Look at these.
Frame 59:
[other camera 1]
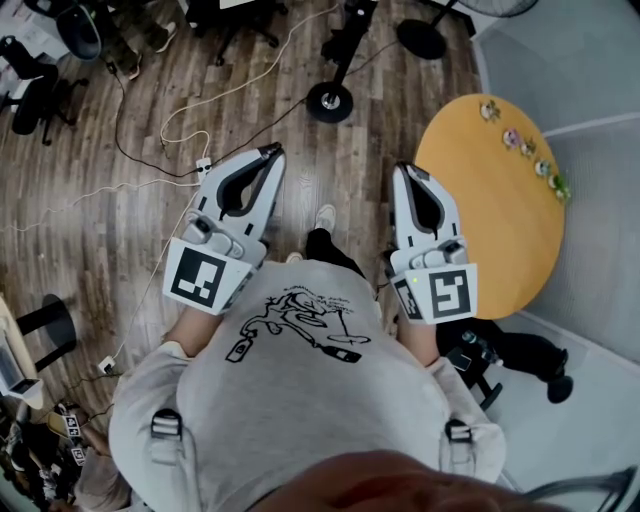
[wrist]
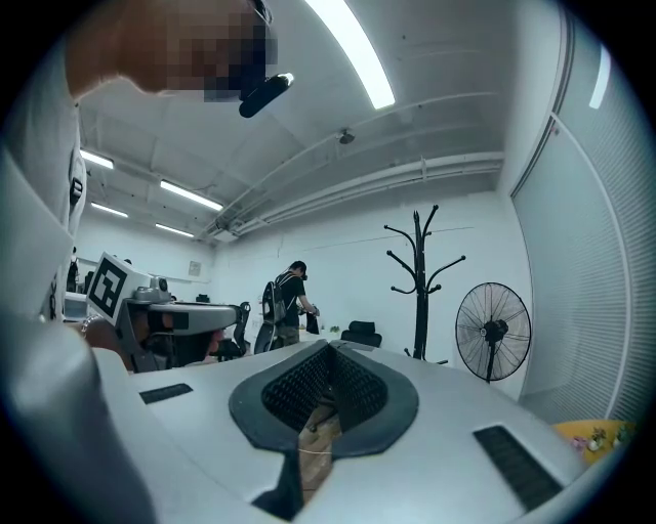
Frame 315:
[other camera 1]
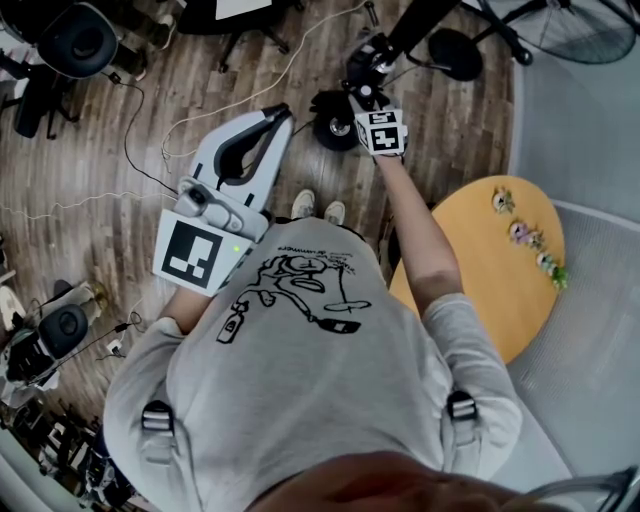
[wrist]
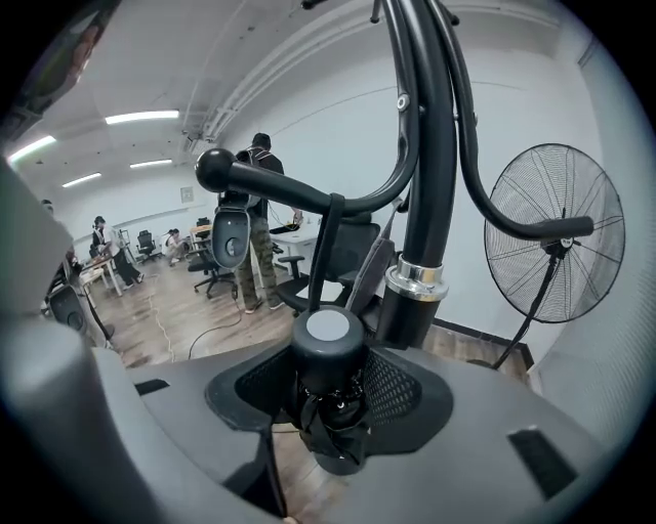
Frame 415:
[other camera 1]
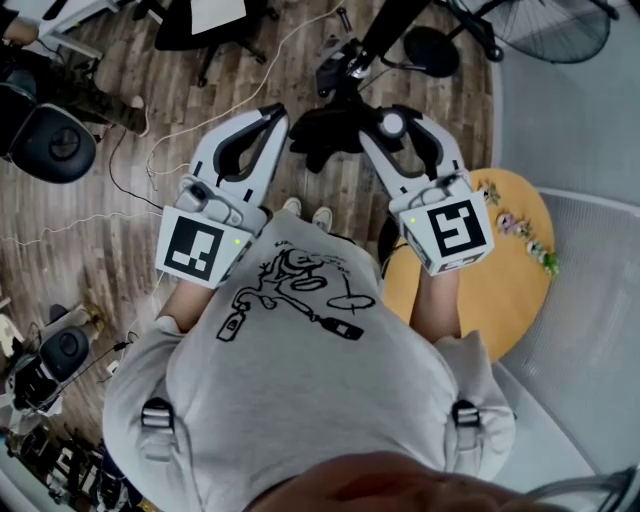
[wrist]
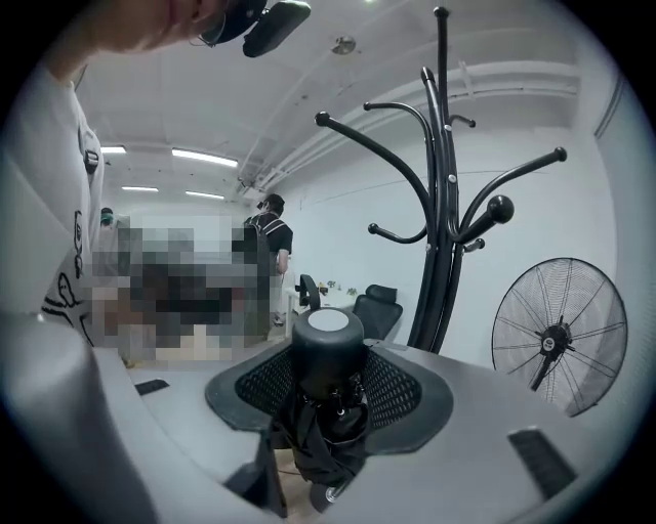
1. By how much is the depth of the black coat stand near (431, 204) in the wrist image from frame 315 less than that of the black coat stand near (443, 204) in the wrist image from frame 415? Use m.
0.08
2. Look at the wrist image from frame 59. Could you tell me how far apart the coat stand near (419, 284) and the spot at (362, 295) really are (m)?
1.48
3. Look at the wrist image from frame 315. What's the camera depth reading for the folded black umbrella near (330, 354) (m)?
0.07
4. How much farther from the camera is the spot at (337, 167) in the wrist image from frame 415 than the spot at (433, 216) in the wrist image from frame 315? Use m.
2.07
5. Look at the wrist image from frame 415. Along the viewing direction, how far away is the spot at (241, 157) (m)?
2.93
